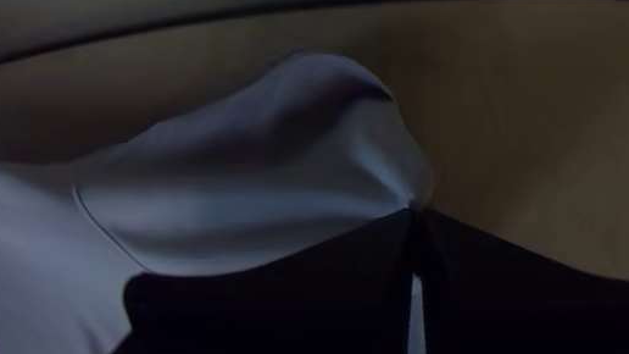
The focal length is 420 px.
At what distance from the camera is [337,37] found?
23.1 centimetres

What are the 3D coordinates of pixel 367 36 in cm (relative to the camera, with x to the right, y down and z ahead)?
(2.8, -7.9, 22.6)

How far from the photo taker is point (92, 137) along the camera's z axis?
10.93 inches

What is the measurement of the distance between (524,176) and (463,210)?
36 mm

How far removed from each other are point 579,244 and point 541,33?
0.387 ft

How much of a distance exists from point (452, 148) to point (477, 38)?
0.06 meters

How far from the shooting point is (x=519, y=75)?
197mm

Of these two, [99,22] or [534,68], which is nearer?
[534,68]

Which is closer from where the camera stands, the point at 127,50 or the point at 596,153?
the point at 596,153

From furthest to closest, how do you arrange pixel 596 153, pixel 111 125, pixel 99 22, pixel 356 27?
pixel 99 22
pixel 111 125
pixel 356 27
pixel 596 153

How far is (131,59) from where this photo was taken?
276 mm

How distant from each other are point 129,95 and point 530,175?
0.26 m

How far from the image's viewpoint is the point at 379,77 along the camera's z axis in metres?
0.22

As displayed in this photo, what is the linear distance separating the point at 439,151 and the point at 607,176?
0.298 feet

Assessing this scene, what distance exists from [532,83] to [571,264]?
9.8 centimetres

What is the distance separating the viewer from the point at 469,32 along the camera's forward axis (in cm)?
20.8

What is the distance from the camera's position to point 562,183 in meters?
0.18

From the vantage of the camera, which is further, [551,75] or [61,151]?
[61,151]

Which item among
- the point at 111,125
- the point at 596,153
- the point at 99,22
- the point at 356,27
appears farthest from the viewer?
the point at 99,22

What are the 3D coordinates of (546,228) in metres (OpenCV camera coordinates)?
(0.112, 0.029, 0.184)

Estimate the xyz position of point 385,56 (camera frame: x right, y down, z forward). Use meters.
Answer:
(0.038, -0.066, 0.221)

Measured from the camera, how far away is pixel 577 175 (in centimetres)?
18.2

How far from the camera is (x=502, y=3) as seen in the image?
0.671 feet
